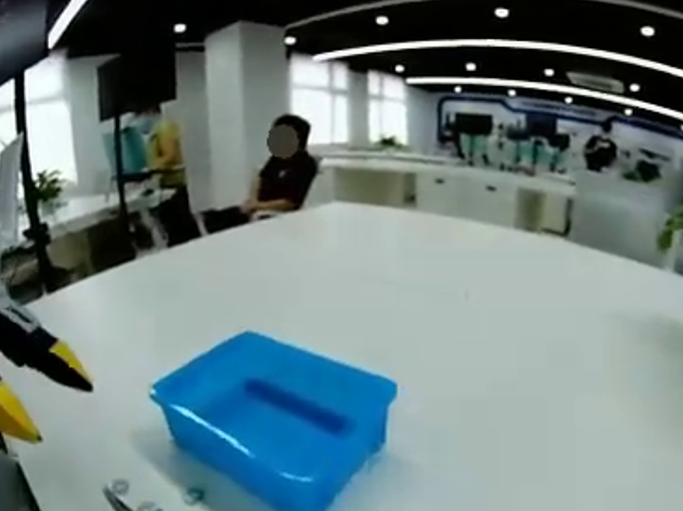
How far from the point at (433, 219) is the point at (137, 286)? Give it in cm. Around 81.1 centimeters
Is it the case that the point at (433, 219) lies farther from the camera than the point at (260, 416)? Yes
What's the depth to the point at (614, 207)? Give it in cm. Around 138.7 centimeters
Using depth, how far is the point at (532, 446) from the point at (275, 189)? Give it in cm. Around 218.4 centimeters
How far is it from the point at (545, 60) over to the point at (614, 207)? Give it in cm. Around 443.4 centimeters
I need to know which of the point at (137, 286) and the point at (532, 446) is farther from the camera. The point at (137, 286)
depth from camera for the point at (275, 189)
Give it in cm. Around 231.3 centimeters
